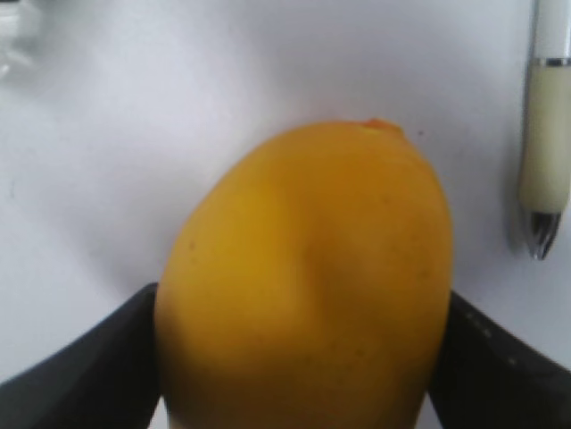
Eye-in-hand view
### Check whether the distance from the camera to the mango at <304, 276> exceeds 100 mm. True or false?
False.

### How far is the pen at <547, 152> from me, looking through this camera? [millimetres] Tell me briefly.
Approximately 113 mm.

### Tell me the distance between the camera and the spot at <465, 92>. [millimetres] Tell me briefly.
Roughly 116 mm from the viewpoint.

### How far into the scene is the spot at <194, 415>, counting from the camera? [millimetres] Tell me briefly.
Looks like 88 mm.

